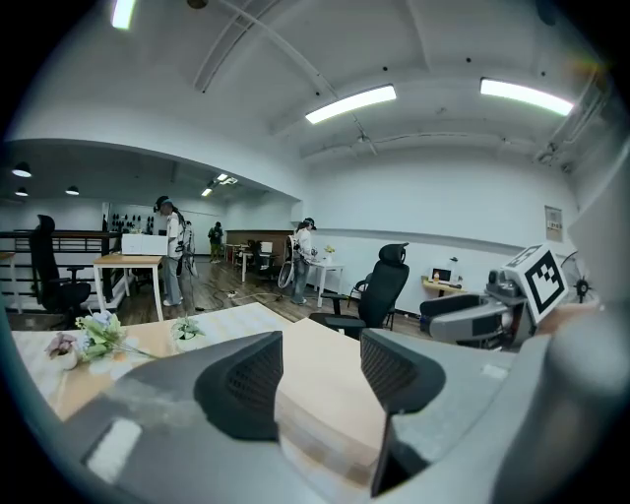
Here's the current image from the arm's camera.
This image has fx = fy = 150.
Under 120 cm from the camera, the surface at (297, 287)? No.
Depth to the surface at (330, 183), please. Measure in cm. Its depth is about 304.9 cm.
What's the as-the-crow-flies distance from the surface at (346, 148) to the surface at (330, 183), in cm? About 81.2 cm apart.
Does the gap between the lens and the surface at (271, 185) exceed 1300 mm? Yes.
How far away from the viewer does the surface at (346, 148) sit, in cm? I'd estimate 244.6 cm.
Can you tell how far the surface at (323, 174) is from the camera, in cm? Looks like 315.1 cm.
